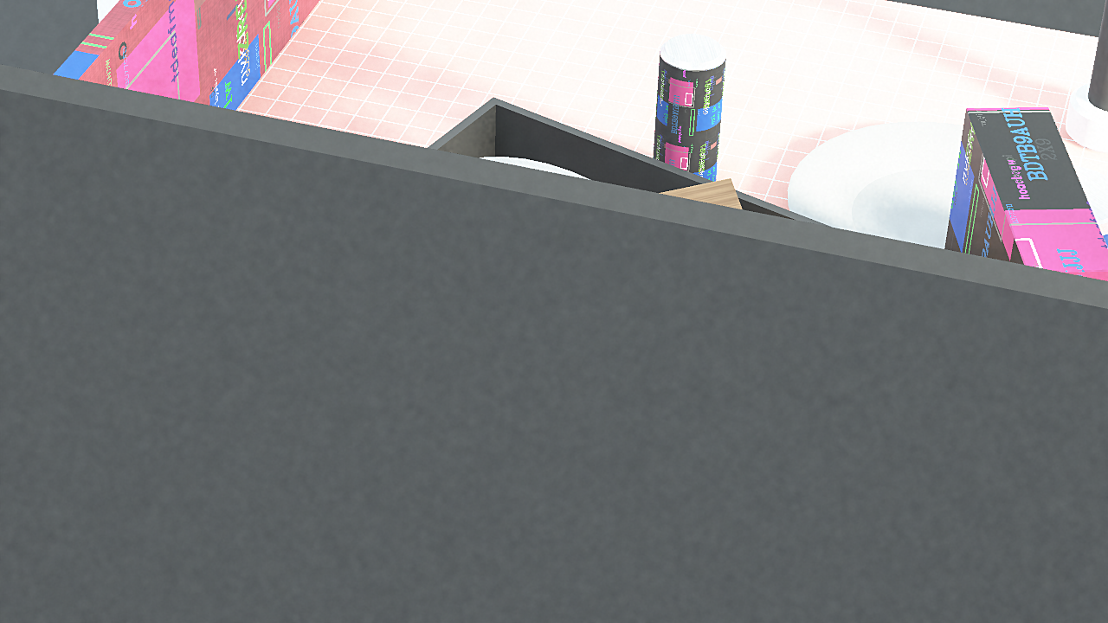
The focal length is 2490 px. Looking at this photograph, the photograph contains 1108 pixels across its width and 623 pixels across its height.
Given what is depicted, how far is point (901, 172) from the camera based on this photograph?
6.831ft

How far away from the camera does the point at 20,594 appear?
137.5cm

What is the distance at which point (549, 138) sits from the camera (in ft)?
6.567

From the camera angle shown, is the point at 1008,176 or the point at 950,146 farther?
the point at 950,146

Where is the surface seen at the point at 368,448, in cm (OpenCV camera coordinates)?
(-9.2, 6.8, 123.2)

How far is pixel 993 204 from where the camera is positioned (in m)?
1.573

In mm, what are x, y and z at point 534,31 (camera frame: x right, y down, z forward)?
(-18, -253, 2254)

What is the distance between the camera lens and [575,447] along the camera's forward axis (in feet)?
3.909

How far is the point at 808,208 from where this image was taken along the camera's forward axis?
2.019m

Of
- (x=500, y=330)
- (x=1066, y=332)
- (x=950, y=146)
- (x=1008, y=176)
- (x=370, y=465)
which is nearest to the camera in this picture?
(x=1066, y=332)

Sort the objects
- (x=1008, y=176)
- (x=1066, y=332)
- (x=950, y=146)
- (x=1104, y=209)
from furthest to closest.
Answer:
(x=950, y=146) > (x=1104, y=209) > (x=1008, y=176) > (x=1066, y=332)

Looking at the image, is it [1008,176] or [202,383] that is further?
[1008,176]

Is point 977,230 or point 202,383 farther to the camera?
point 977,230

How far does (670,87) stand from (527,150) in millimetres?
130

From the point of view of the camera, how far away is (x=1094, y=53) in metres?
2.253

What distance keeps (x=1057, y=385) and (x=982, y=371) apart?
0.107 ft

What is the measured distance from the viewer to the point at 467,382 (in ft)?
3.897

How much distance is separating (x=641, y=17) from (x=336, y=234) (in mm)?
1159

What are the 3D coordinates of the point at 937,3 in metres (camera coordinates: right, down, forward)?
(0.614, -0.492, 3.985)

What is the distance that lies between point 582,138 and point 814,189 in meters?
0.205

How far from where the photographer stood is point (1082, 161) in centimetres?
211.1

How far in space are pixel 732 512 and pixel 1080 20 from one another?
2.925 metres

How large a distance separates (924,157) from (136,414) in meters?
0.997
